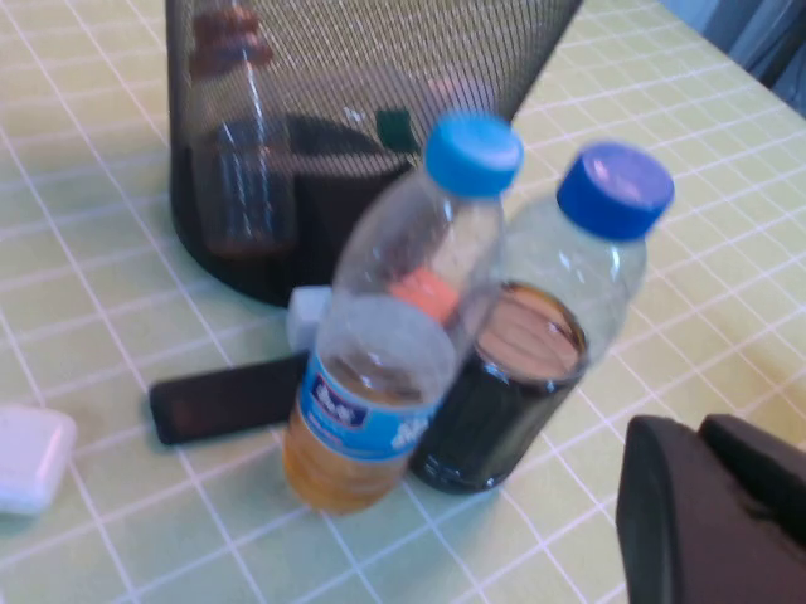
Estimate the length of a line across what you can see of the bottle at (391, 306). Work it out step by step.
Physical size ≈ 5.8 cm
Edge pixels: (336, 279), (469, 344)
Size in the image = √((469 - 336)² + (344 - 279)²) = 148 px
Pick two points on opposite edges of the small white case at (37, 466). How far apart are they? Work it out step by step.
Physical size ≈ 5.1 cm
Edge pixels: (37, 408), (37, 512)
Size in the image = 512 - 408 = 104 px
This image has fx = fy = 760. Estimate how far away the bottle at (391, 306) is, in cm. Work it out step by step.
Depth = focal length × physical size / size in the image = 760 × 5.8 / 148 = 29.8 cm
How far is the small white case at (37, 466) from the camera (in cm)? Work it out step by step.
Depth = focal length × physical size / size in the image = 760 × 5.1 / 104 = 37.3 cm
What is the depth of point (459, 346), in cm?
29.5
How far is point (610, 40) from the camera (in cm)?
76.0
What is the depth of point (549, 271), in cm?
30.2
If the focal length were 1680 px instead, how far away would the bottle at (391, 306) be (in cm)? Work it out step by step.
Depth = focal length × physical size / size in the image = 1680 × 5.8 / 148 = 65.8 cm
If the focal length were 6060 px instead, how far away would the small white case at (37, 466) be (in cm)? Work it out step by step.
Depth = focal length × physical size / size in the image = 6060 × 5.1 / 104 = 297.2 cm
